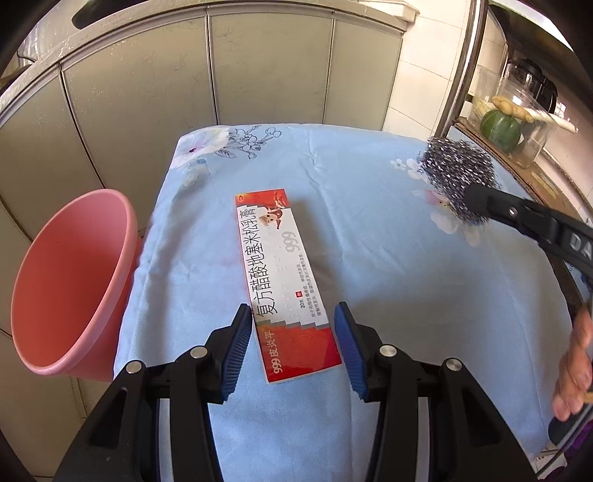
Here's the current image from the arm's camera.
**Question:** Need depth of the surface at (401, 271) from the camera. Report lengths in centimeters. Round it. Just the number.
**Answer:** 17

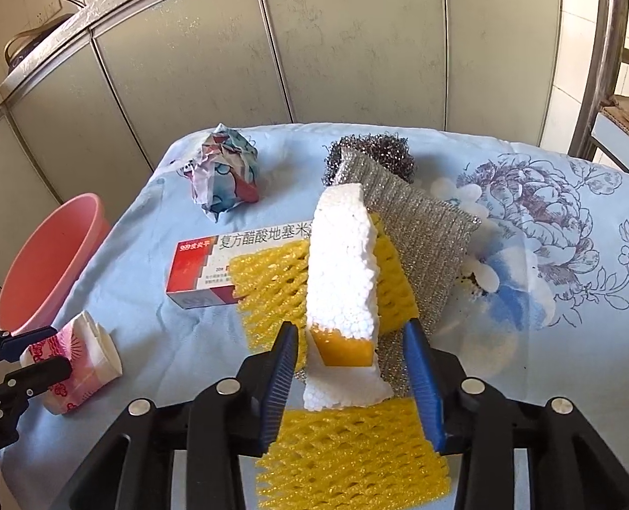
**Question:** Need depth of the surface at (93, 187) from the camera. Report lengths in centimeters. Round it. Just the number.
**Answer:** 73

